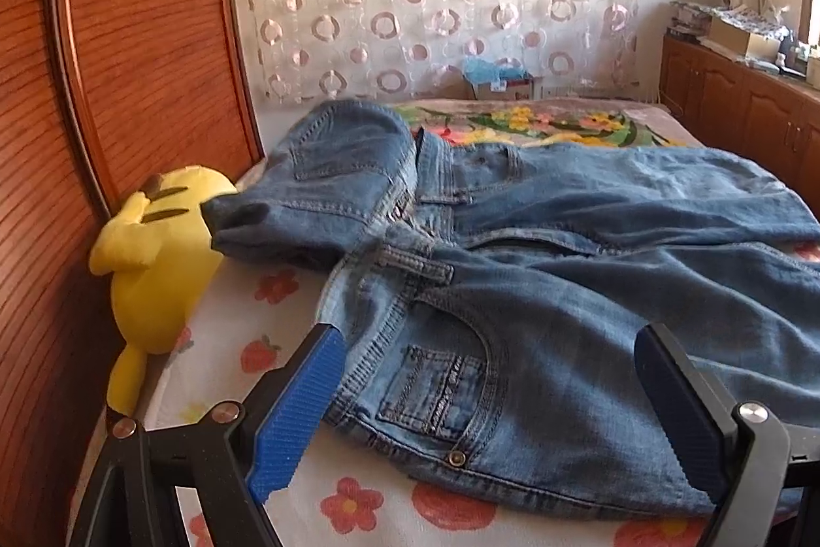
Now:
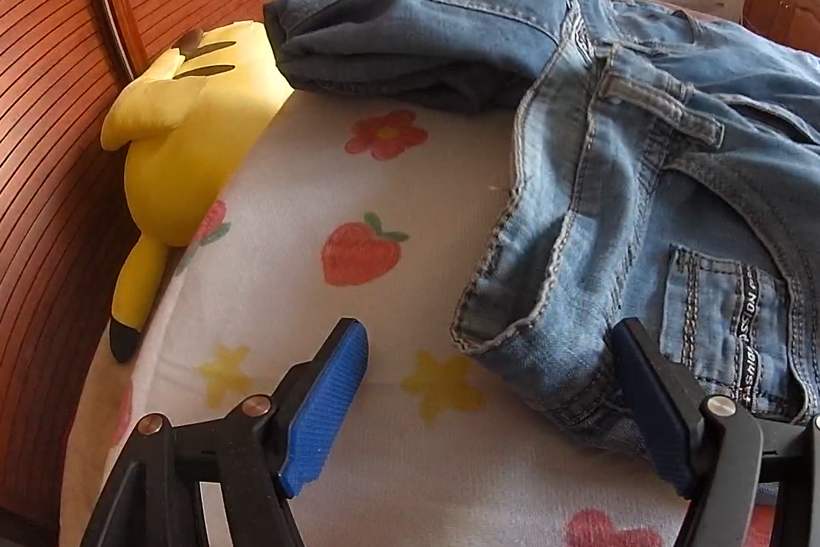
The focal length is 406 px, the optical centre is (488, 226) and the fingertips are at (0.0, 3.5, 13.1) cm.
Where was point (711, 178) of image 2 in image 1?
[441, 303]
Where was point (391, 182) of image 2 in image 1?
[276, 317]
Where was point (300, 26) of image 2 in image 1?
[221, 222]
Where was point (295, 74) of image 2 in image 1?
[222, 251]
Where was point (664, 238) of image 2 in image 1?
[410, 340]
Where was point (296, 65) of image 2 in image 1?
[221, 247]
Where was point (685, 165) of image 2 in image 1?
[424, 297]
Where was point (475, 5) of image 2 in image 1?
[314, 206]
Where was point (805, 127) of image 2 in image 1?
[569, 240]
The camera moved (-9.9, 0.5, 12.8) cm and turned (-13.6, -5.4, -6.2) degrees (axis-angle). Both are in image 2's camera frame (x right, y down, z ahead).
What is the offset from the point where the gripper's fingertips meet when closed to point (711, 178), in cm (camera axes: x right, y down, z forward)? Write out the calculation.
Same point in image 1: (441, 303)
Lens distortion: too large to triangulate
Depth ≈ 14.6 cm
Right of the camera ≈ 9.0 cm
Down from the camera ≈ -1.9 cm
From the fingertips = (right, down, depth) − fingertips = (9.0, -1.9, 14.6) − (0.0, 3.5, 13.1) = (9.0, -5.4, 1.5) cm
Between the fingers? no
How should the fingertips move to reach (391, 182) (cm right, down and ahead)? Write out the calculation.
Same point in image 1: (276, 317)
Lens distortion: too large to triangulate
Depth ≈ 17.7 cm
Right of the camera = (x − centre x) × depth ÷ focal length = (391 − 488) × 17.7 ÷ 406 = -4.2 cm
Down from the camera = (y − centre y) × depth ÷ focal length = (182 − 226) × 17.7 ÷ 406 = -1.9 cm
From the fingertips = (right, down, depth) − fingertips = (-4.2, -1.9, 17.7) − (0.0, 3.5, 13.1) = (-4.2, -5.4, 4.6) cm
Between the fingers? no
